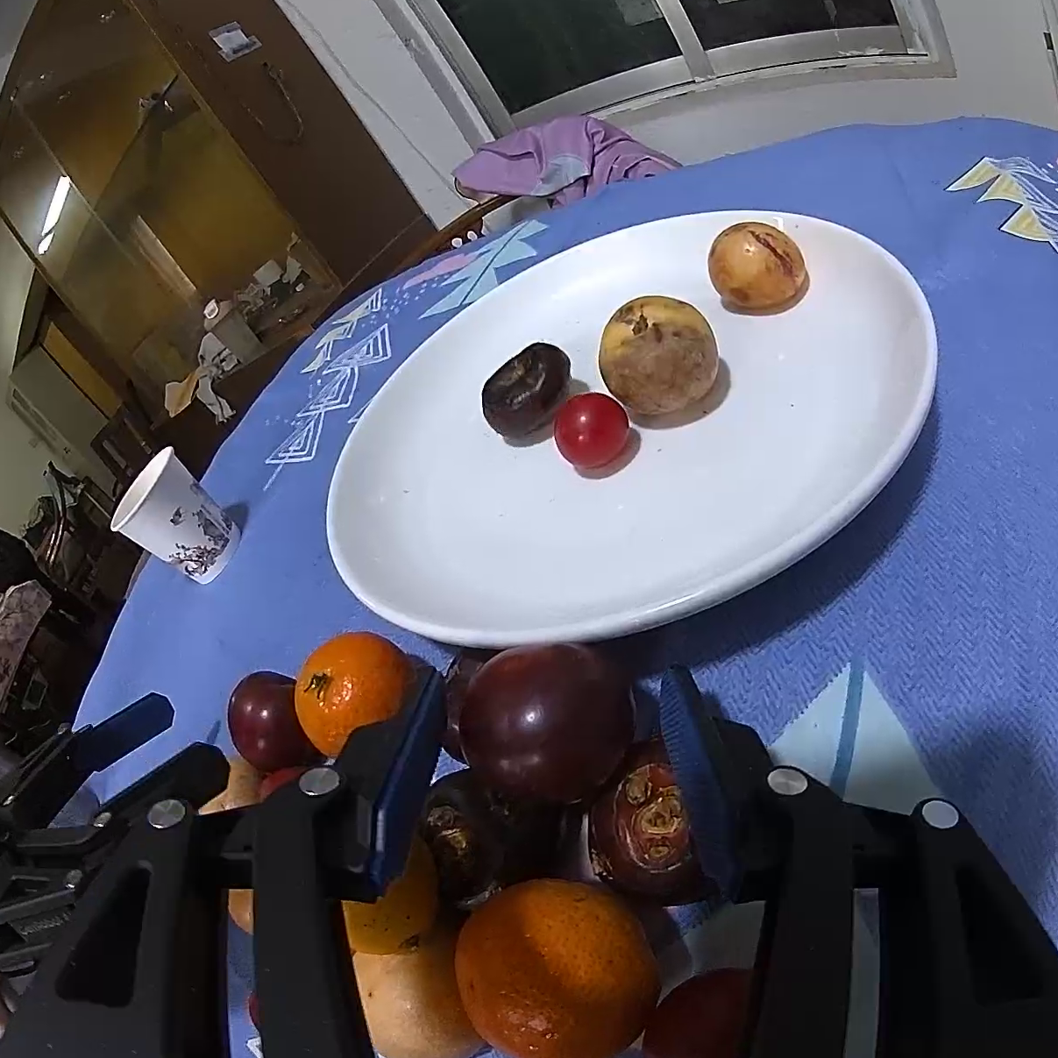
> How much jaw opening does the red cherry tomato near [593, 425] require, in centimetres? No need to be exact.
3 centimetres
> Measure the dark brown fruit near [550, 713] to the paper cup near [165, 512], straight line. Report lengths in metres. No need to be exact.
0.32 metres
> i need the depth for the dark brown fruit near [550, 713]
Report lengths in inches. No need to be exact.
4 inches
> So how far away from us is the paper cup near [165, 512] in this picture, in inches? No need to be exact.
11 inches
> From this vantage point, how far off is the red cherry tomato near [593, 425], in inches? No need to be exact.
7 inches
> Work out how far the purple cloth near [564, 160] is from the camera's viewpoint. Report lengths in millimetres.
814 millimetres
